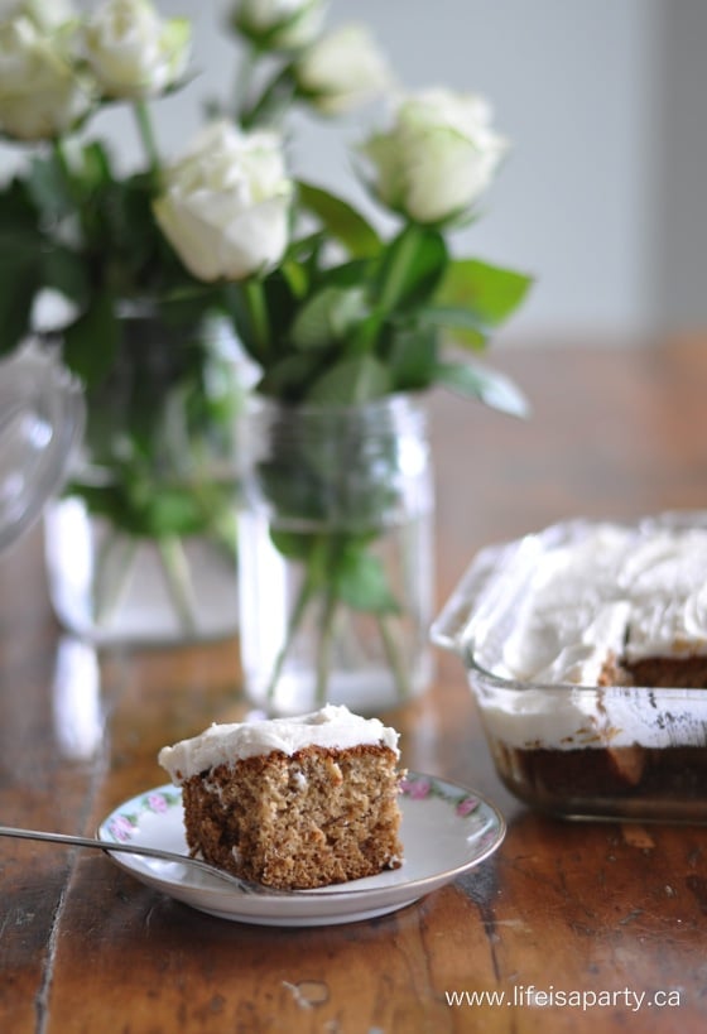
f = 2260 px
I'm curious how long the white floral plate is. I need it in m. Roughly is fine.
Answer:
0.15 metres
Tell me how wide the glass mason jar vase at x=153, y=491 is. I need it in m. Roughly is fine.
Answer:
0.09 metres
What's the depth to the glass mason jar vase at x=153, y=491, in m? Roughly is fine.
Answer:
1.19 metres
